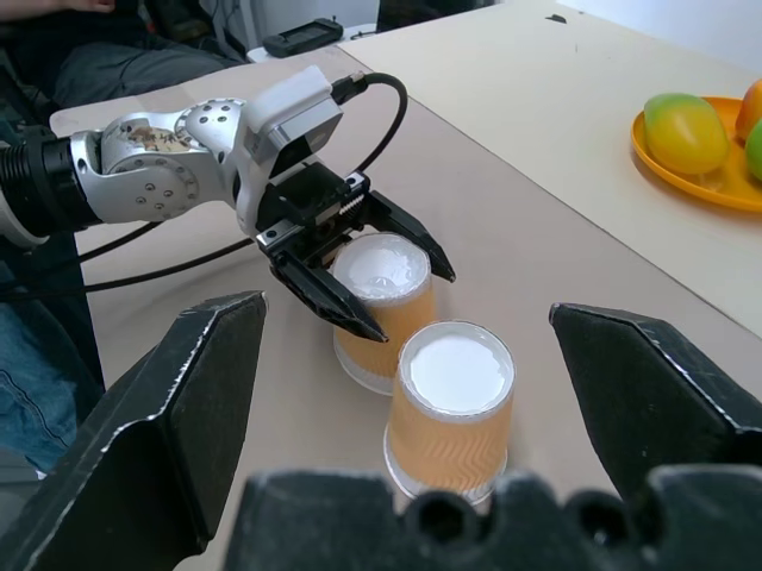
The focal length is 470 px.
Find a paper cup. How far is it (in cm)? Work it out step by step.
Position in the image: (445, 437)
Endpoints: (392, 405), (510, 416)
Size in the image = sqrt((510 - 392)**2 + (416 - 405)**2) = 119 px
Actual size ~ 5.5 cm
Distance from the camera = focal length * actual size / size in the image = 470 * 5.5 / 119 = 21.7 cm
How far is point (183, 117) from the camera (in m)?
0.30
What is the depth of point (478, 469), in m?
0.23
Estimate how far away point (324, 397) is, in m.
0.29
